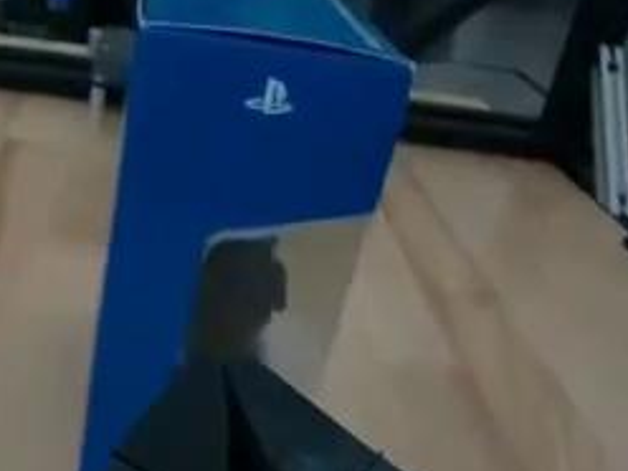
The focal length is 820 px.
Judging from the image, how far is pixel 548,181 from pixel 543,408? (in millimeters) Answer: 379mm
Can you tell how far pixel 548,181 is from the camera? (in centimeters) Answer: 77.6cm
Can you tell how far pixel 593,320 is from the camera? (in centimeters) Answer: 53.7cm
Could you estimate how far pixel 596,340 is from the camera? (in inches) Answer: 20.3in
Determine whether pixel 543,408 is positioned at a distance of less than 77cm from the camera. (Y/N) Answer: Y
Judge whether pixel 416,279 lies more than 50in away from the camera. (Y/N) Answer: N
